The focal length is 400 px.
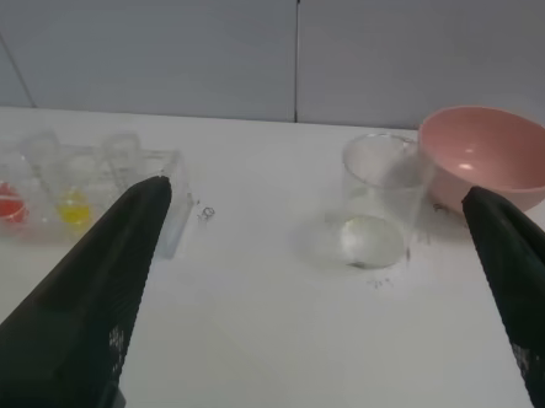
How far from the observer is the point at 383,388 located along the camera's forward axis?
302 millimetres

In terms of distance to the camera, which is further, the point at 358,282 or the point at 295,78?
the point at 295,78

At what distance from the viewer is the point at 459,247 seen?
40.1cm

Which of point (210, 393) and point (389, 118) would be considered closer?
point (210, 393)

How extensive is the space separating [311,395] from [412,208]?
0.568 feet

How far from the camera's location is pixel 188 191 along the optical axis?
1.533 ft

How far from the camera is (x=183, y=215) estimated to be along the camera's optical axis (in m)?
0.440

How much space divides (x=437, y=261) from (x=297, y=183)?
179 millimetres

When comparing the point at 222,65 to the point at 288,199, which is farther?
the point at 222,65

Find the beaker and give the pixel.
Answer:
[381,202]

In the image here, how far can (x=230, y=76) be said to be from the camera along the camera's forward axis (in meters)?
0.539

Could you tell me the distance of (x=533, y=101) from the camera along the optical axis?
501 millimetres

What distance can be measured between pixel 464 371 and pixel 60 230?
1.357ft

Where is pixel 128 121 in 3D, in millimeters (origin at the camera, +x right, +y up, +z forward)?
(-209, 121, 587)

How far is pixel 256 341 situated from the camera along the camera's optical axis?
1.097 feet

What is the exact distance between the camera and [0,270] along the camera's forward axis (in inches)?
15.69

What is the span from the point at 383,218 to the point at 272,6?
289 mm

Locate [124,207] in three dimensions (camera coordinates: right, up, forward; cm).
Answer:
(-3.8, -0.1, 10.3)
